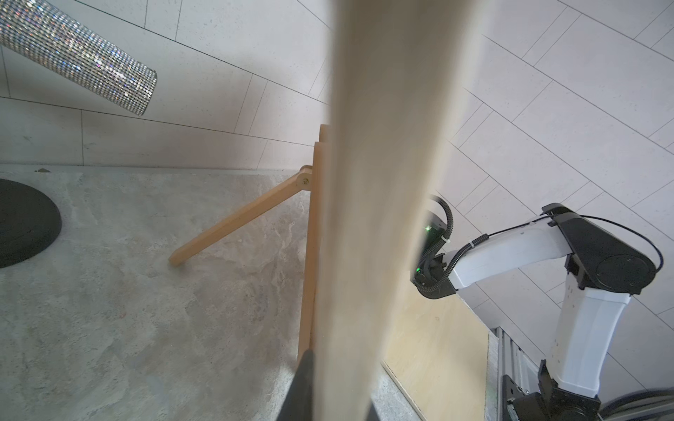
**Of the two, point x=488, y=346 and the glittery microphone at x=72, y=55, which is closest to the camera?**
the glittery microphone at x=72, y=55

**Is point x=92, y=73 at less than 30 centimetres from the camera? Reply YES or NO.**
YES

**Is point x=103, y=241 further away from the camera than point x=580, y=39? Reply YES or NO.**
NO

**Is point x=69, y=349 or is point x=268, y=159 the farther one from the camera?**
point x=268, y=159

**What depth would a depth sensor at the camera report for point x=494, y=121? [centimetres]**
68.6 centimetres

